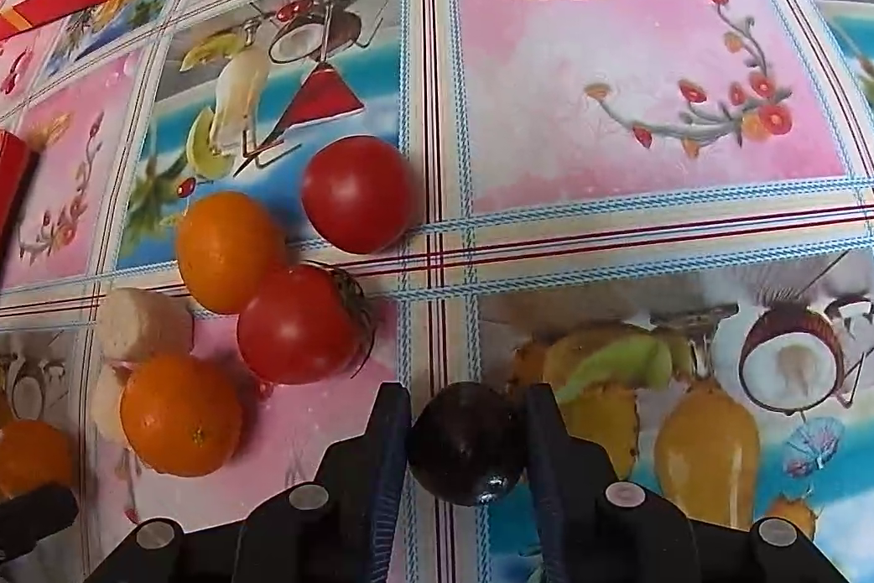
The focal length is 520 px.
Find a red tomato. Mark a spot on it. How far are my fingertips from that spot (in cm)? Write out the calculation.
Where the fingertips would meet: pixel (466, 408), depth ~ 12.9 cm
Red tomato: pixel (356, 194), depth ~ 13.1 cm
Forward = object depth - fingertip depth = 13.1 - 12.9 = 0.2 cm
Right of the fingertips ~ -2.8 cm
Down from the fingertips ~ -5.5 cm
Straight-line distance = sqrt(forward**2 + right**2 + down**2) = sqrt(0.2**2 + (-2.8)**2 + (-5.5)**2) = 6.2 cm
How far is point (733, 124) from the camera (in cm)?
14.3
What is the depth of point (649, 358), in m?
0.127
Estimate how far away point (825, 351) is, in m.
0.116
